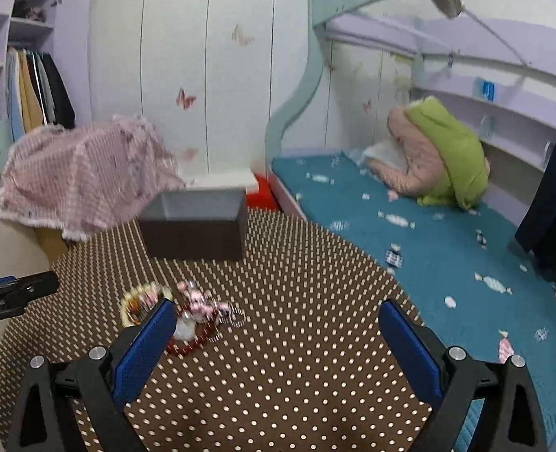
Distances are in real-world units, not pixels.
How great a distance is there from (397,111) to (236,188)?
1271 mm

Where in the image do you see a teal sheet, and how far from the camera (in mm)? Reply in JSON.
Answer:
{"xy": [419, 246], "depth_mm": 828}

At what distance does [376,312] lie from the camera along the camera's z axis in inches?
10.07

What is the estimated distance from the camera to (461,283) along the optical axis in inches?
25.48

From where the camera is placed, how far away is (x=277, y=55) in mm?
1287

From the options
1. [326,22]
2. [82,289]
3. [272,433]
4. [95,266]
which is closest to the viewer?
[272,433]

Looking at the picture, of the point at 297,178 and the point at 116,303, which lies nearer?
the point at 116,303

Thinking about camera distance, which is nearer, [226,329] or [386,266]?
[226,329]

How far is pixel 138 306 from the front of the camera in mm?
242

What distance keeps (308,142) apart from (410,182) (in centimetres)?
76.1

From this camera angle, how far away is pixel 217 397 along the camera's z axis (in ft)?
0.576

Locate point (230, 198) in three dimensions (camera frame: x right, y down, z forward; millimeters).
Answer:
(-67, -38, 350)

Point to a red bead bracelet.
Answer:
(190, 346)

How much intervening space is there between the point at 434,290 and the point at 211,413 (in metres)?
0.711

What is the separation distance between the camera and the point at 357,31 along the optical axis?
123.8 centimetres

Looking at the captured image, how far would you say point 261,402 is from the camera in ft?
0.567

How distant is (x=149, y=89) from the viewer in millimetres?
1193

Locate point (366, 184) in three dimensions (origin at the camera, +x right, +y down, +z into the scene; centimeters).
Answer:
(49.0, -23.1, 131.6)

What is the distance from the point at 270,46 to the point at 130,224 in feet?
4.550
